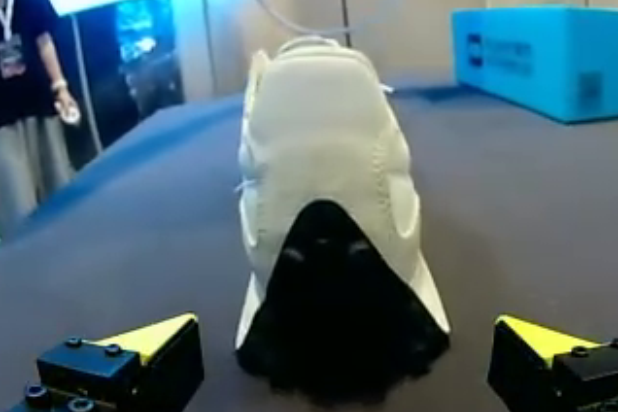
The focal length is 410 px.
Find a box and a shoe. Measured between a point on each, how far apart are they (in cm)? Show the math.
Box: pixel (574, 65), depth ≈ 41.8 cm
Shoe: pixel (327, 191), depth ≈ 12.7 cm
Difference across the image ≈ 30.4 cm
Depth difference = 41.8 - 12.7 = 29.1 cm
Distance = √(difference across the image² + depth difference²) = √(30.4² + 29.1²) = 42.1 cm
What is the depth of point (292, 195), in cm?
12.8
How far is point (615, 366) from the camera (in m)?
0.065
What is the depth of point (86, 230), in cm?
30.8
